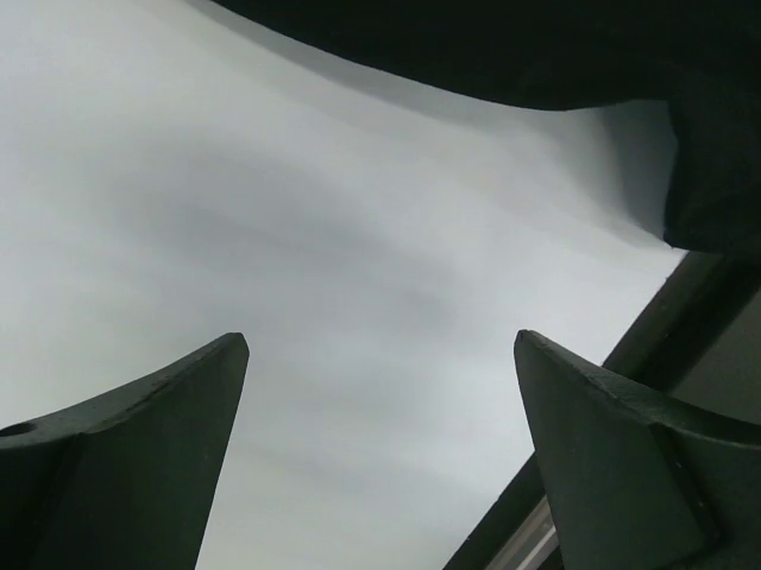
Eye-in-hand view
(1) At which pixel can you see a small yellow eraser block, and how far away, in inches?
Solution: I can't spot any small yellow eraser block.
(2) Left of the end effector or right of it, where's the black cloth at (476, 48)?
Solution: Going by the photo, right.
